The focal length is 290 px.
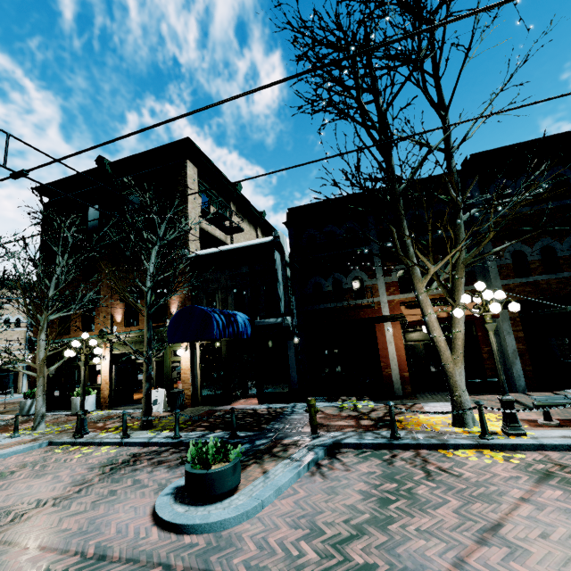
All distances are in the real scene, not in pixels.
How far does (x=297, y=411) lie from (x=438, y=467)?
5808mm

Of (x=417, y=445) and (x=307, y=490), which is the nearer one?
(x=307, y=490)

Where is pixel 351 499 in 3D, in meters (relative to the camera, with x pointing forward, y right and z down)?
(4.97, 1.14, 3.72)

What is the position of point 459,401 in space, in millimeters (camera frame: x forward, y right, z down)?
(7605, 4623, 3102)

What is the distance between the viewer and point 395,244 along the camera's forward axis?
786cm

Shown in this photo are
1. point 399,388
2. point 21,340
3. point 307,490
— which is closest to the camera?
point 307,490

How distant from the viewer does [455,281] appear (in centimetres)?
844

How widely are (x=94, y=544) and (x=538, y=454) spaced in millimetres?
8383

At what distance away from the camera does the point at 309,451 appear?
6.93m

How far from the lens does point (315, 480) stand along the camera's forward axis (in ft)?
18.9

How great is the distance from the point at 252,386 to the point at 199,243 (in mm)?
8414

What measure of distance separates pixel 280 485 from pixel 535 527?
3.83m

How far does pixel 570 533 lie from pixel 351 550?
285cm

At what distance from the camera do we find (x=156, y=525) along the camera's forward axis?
4758 millimetres

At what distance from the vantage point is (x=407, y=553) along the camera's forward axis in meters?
3.64

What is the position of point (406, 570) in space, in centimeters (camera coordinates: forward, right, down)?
(339, 143, 338)

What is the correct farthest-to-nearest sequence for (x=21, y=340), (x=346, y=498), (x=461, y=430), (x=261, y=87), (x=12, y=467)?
(x=21, y=340) > (x=12, y=467) > (x=461, y=430) > (x=346, y=498) > (x=261, y=87)

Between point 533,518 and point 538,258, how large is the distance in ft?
34.7

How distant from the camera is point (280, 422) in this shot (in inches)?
379

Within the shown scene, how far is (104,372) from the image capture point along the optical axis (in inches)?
601

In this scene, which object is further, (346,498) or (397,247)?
(397,247)

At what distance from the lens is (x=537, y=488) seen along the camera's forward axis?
4.77 meters
